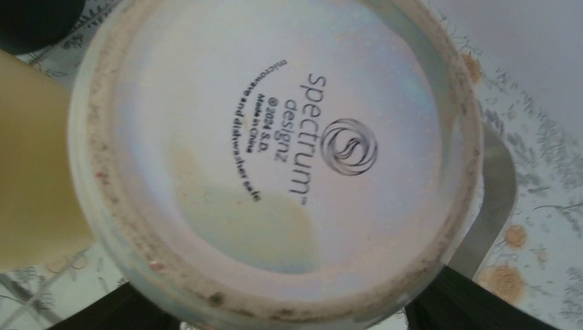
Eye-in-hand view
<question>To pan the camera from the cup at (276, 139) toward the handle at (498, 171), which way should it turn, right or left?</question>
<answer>right</answer>
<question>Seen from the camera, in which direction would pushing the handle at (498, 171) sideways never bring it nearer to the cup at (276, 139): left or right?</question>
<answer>right</answer>
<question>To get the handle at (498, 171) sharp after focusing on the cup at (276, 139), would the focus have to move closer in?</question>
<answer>no</answer>
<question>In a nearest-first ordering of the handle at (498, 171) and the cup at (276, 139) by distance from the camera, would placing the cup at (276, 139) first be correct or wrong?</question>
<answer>correct</answer>
